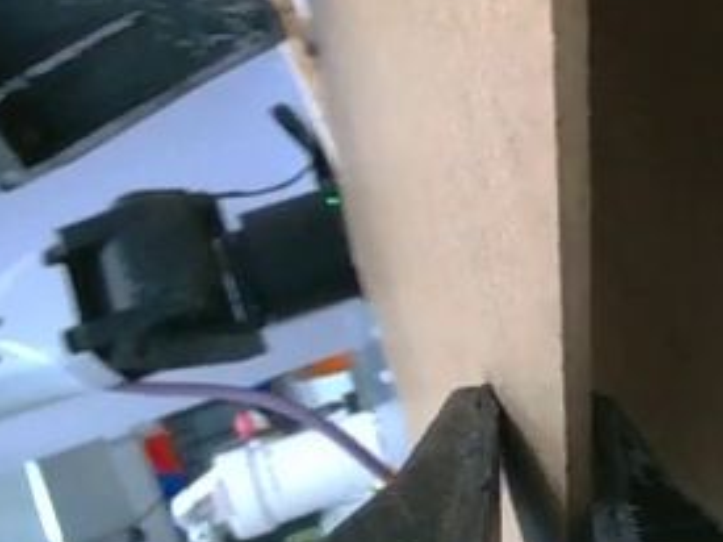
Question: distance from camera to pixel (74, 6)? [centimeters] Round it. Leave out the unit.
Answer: 30

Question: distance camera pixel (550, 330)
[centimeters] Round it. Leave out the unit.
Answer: 11

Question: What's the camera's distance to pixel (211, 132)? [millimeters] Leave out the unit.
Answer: 904

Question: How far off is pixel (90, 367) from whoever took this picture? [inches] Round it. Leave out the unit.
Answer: 23

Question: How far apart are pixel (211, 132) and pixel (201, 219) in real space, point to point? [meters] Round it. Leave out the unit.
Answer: 0.32

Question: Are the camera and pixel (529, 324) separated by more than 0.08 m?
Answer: yes

